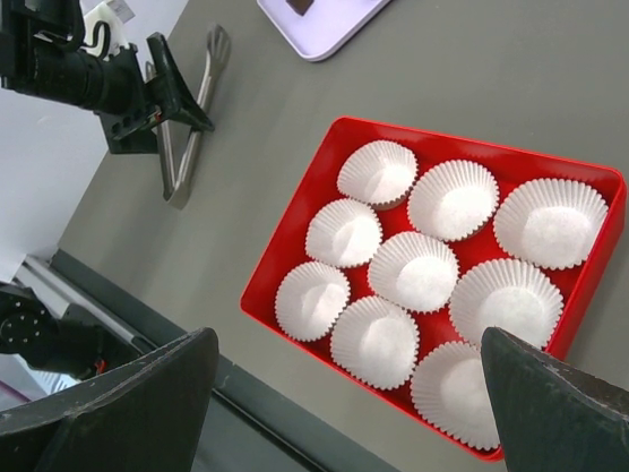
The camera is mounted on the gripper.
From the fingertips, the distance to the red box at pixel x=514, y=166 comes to 24.6 centimetres.
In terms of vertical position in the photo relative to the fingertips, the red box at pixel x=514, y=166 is further up.
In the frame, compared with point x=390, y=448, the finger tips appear higher.
